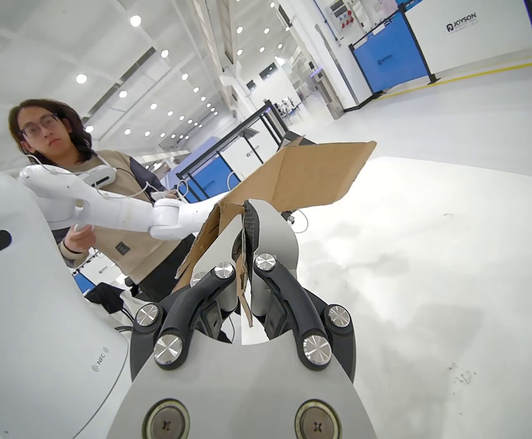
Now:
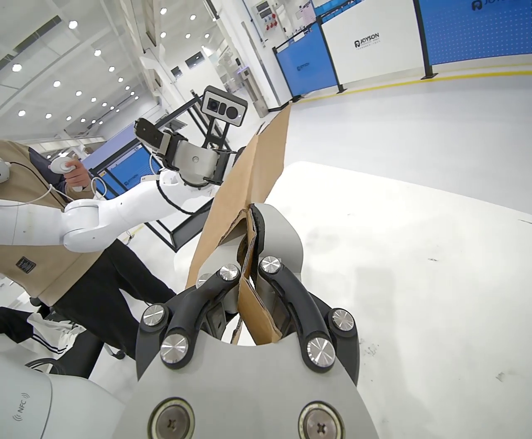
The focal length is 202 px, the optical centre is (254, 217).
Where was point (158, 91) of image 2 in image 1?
[234, 105]
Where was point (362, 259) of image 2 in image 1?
[461, 269]
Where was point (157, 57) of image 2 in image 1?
[234, 73]
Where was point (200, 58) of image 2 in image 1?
[273, 69]
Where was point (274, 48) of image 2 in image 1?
[351, 45]
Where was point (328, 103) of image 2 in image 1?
[416, 96]
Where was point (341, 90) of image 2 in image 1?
[432, 81]
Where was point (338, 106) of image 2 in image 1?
[430, 98]
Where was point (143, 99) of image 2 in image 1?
[221, 114]
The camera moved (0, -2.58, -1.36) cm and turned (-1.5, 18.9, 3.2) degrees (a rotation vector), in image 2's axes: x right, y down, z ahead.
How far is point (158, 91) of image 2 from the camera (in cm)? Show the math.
Match in image 1: (234, 105)
Lens distortion: small
Corrected for the turn = (234, 105) rotated by (1.5, -18.9, -3.2) degrees = (153, 90)
Parallax in x = 153 − 158 = -5 px, too small to triangulate
Estimated depth ≈ 561.0 cm
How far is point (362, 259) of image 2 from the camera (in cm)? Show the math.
Match in image 1: (461, 269)
Lens distortion: too large to triangulate
Estimated depth ≈ 35.6 cm
